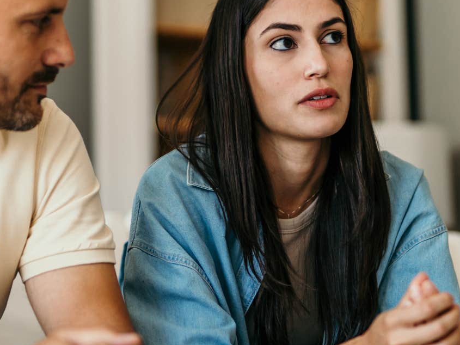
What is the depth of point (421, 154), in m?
3.201
